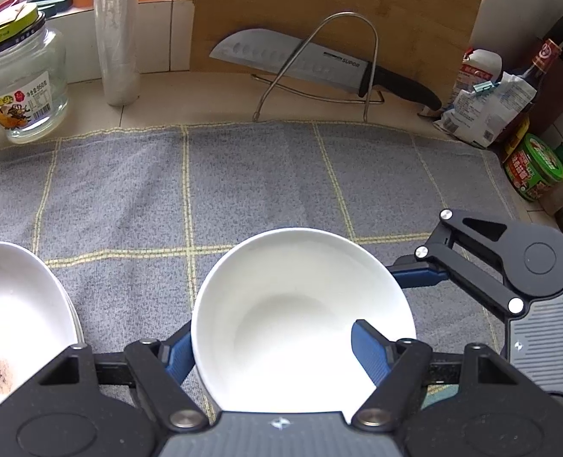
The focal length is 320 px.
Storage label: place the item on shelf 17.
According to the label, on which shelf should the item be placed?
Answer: Shelf 17
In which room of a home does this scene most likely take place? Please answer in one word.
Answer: Kitchen
Does the gap between the lens and the grey checked towel at (241, 185) exceed 20 centimeters? Answer in JSON.
Answer: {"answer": true}
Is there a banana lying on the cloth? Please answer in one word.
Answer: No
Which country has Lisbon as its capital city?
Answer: Lisbon is the capital city of Portugal.
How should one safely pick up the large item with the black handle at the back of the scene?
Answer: It should be grasped firmly by its black handle, keeping the fingers well away from the blade.
